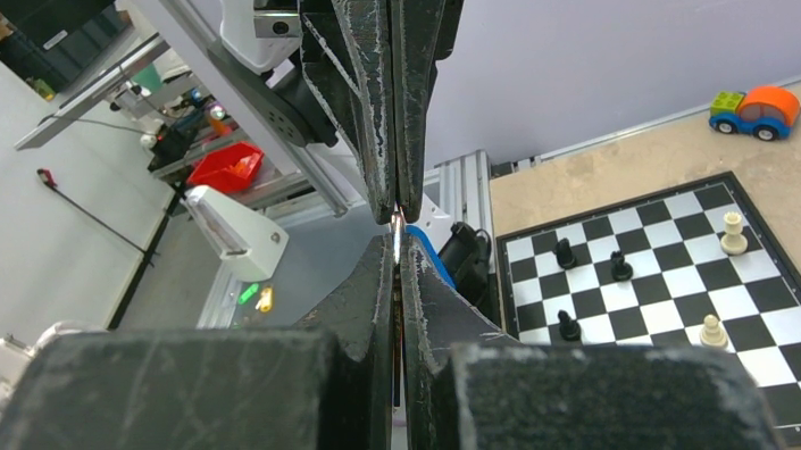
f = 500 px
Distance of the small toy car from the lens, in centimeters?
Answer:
64.4 cm
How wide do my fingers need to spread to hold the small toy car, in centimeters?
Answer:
6.2 cm
